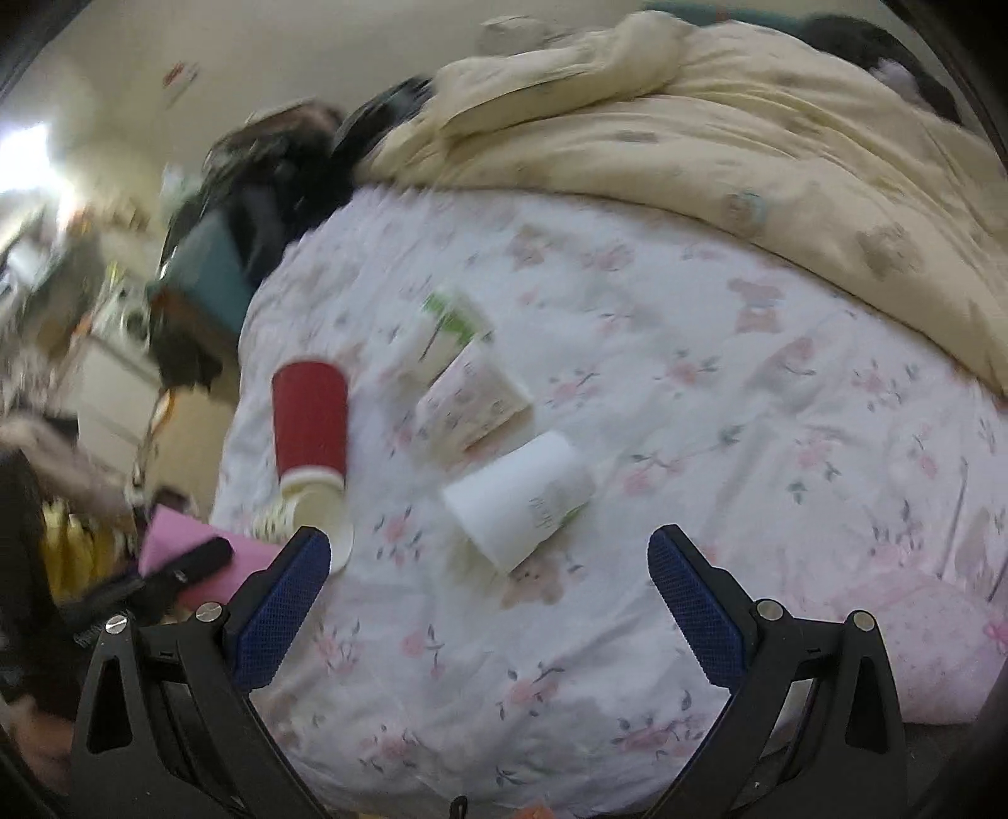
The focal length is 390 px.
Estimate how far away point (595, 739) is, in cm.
15.9
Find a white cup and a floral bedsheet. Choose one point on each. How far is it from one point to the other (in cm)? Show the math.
White cup: at (523, 496), depth ~ 21.5 cm
Floral bedsheet: at (733, 399), depth ~ 23.6 cm
Difference in the image plane ~ 16.4 cm
Depth difference = 23.6 - 21.5 = 2.1 cm
Distance = sqrt(difference in the image plane**2 + depth difference**2) = sqrt(16.4**2 + 2.1**2) = 16.5 cm
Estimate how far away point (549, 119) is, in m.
0.41
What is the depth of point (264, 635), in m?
0.07
